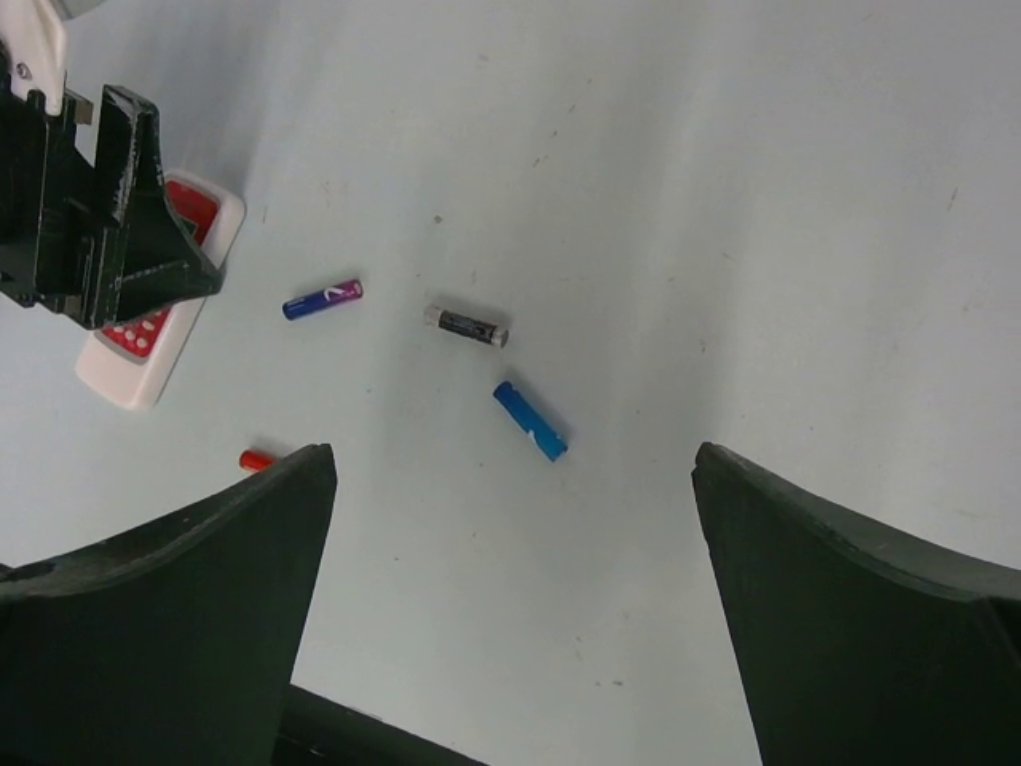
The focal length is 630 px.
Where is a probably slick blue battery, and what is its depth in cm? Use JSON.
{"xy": [533, 423], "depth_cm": 28.5}
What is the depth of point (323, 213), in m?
0.333
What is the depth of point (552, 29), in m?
0.307
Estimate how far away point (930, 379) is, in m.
0.249
